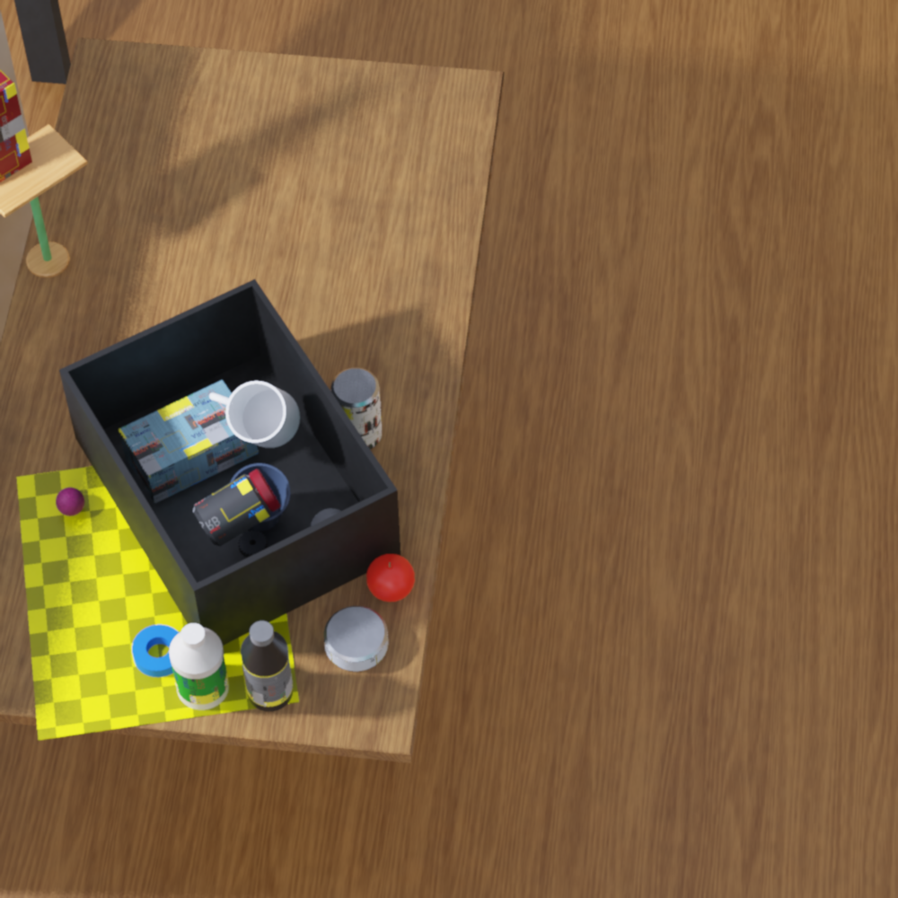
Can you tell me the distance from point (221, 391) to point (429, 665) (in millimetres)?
731

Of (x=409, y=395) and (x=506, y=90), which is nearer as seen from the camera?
(x=409, y=395)

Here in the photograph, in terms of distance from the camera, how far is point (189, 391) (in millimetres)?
3754

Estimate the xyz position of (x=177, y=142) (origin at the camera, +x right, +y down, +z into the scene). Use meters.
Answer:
(-0.412, -0.466, 4.008)

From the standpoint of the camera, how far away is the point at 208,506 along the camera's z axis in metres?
3.489

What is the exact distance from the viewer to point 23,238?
14.414ft

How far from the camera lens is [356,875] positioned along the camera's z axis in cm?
400.3

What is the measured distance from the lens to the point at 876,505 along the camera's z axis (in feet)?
14.263

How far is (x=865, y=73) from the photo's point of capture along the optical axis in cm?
485.1

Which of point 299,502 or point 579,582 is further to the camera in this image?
point 579,582

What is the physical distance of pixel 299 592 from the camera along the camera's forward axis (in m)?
3.534

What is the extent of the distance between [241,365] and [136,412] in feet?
0.548

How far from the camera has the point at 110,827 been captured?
405.0 cm

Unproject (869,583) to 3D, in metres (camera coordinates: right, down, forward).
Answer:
(0.680, 0.217, 4.268)

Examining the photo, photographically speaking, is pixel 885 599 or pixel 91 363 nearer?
pixel 91 363

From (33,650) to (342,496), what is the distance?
0.473 meters

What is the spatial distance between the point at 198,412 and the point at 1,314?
76.0 centimetres
